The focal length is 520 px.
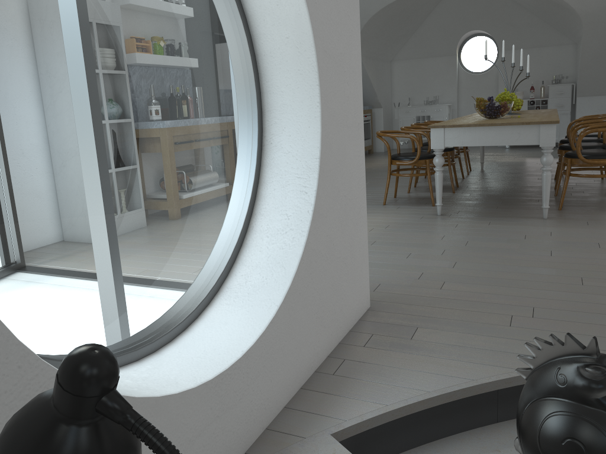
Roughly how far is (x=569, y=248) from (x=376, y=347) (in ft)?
6.33

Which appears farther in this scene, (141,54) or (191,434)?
(141,54)

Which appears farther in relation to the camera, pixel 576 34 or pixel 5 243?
pixel 5 243

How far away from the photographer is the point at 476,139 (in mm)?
4369

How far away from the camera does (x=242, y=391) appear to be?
156 centimetres

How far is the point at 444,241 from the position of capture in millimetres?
3802

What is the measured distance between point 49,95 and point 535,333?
774 inches

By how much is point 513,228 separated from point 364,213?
6.64 feet

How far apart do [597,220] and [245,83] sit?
14442mm

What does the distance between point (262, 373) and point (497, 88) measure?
1026cm

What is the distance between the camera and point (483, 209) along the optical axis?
4797 millimetres

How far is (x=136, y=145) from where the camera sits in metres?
35.1

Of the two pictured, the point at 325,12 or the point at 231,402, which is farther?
the point at 325,12

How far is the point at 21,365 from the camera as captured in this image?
2.95 ft

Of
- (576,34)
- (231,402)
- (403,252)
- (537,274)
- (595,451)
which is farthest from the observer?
(576,34)

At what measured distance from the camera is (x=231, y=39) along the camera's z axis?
17.0 metres

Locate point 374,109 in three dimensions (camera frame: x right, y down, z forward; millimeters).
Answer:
(1481, -2113, 10894)

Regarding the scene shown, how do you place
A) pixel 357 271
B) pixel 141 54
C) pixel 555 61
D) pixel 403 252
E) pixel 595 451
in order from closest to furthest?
pixel 595 451
pixel 357 271
pixel 403 252
pixel 555 61
pixel 141 54

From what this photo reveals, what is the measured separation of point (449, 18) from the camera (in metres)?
9.93

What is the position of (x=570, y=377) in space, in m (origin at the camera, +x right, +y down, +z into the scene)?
(0.69, 0.43, 1.35)

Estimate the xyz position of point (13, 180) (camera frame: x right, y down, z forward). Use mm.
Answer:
(-10160, -1100, 18435)

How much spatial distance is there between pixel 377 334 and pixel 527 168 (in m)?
5.76

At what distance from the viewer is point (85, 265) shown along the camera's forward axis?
730 inches
